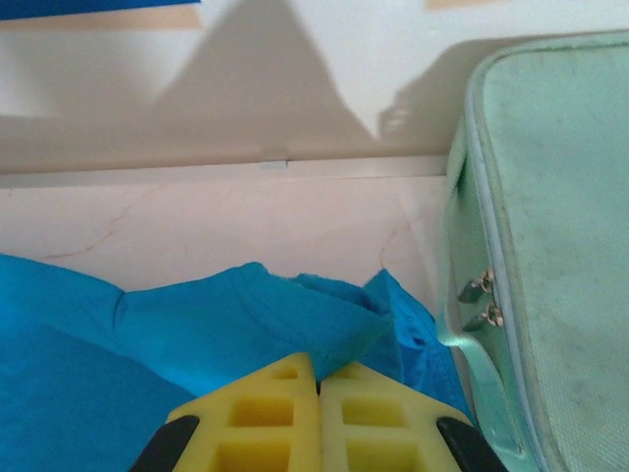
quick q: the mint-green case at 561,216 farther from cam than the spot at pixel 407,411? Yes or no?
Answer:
yes
